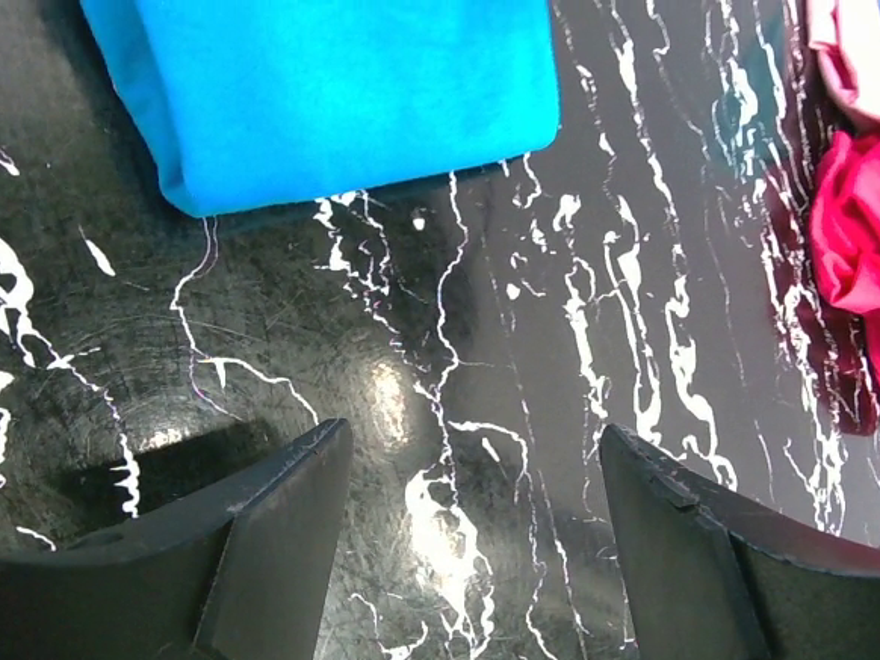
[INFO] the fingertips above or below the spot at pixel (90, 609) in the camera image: above
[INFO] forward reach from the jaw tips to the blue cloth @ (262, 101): 6.7 cm
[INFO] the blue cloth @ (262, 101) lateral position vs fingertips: left by 5.6 cm
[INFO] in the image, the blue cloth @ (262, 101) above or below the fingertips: above
